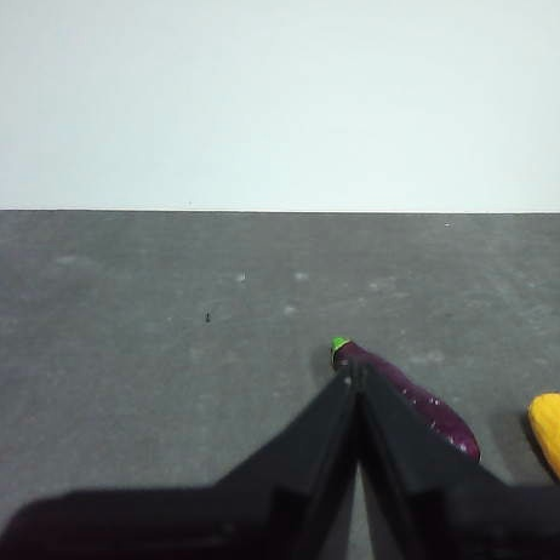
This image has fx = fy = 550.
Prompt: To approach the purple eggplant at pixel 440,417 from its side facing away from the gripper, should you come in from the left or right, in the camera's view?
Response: Right.

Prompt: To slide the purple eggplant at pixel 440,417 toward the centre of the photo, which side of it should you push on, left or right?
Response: Right.

